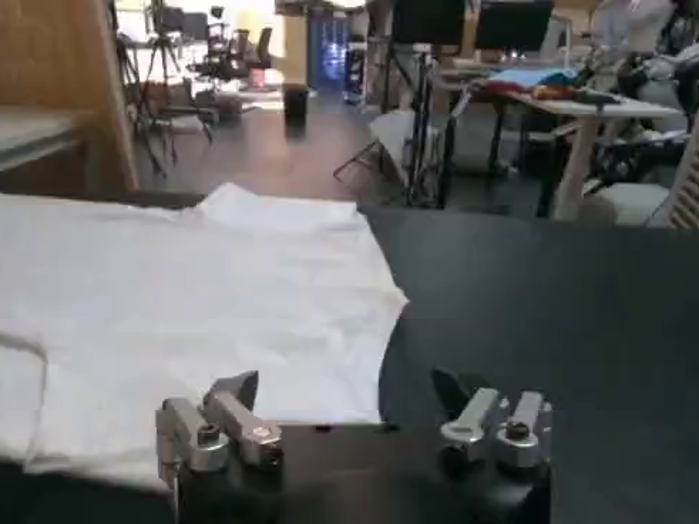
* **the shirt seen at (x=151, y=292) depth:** 15.1 in
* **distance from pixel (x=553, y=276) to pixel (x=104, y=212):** 19.7 in
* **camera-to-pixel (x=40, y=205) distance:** 22.2 in
